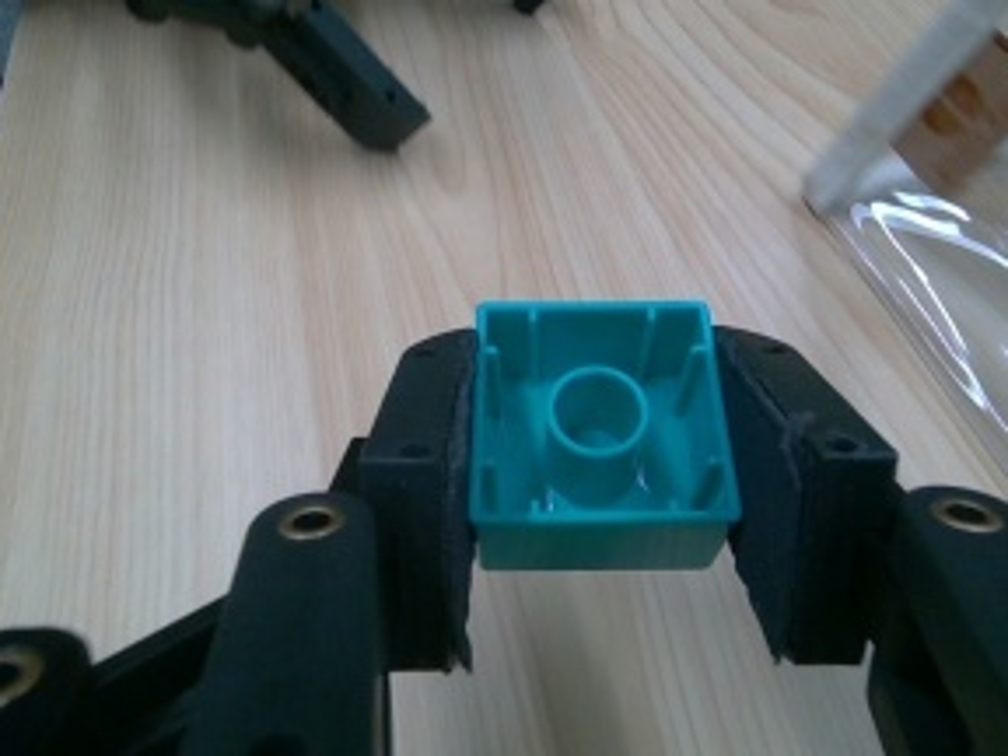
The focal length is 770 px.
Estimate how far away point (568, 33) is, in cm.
24.7
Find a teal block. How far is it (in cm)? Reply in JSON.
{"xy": [600, 460], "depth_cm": 8.6}
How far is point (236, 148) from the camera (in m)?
0.21
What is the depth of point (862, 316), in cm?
17.4
